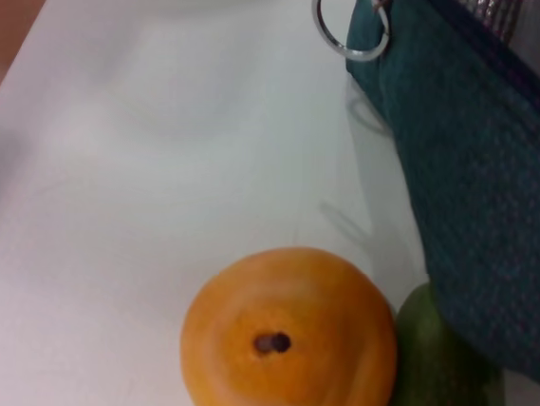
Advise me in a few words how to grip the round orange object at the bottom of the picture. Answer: Gently, around its sides, without squeezing hard.
The surface at (66, 87) — depth (cm)? No need to be exact. Answer: 27
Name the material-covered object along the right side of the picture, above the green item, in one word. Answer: Pouch
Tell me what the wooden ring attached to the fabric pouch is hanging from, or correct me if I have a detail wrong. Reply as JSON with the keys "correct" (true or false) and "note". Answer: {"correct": false, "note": "The ring attached to the pouch is shiny metal, not wooden."}
